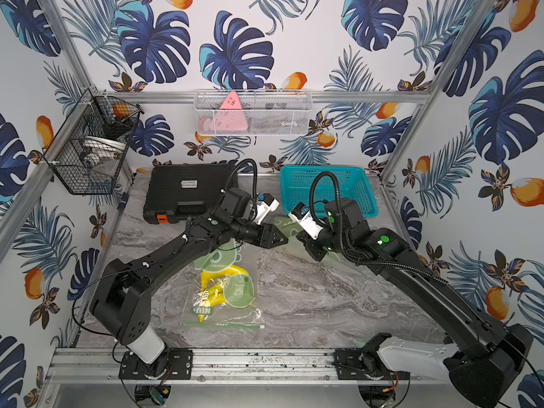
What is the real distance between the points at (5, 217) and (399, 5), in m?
1.148
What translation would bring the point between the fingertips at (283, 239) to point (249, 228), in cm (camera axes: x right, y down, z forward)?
-10.2, -3.9, -7.3
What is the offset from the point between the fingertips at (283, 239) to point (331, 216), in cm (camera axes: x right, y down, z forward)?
7.2, -7.6, -19.6
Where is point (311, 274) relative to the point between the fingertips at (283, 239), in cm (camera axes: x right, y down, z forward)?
12.2, 14.3, 16.6
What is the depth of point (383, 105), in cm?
100.3
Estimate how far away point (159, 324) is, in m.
0.834
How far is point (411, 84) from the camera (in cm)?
93.8
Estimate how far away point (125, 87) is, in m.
0.949
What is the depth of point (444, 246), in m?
0.900
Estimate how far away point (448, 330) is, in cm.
44.3
